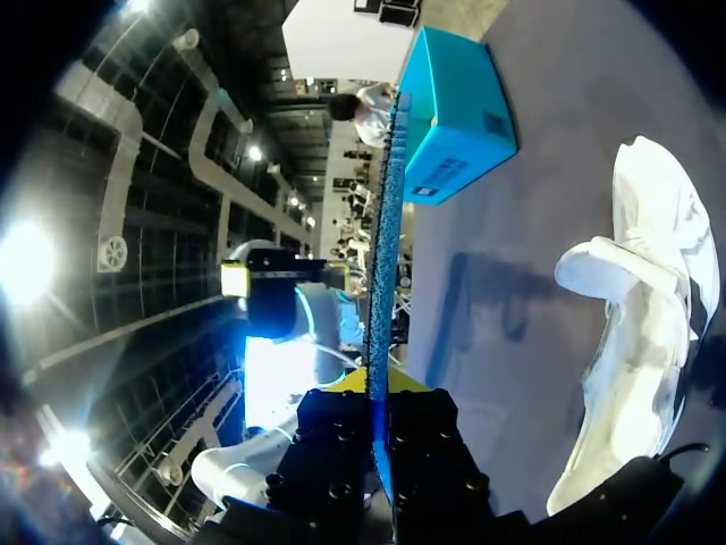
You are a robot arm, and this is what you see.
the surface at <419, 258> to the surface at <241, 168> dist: 724.6 cm
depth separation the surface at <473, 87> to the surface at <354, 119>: 101.3 cm
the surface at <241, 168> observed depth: 570.9 cm
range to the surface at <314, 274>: 29.2 cm
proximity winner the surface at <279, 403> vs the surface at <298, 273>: The surface at <298, 273>
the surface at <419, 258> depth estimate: 79.3 cm
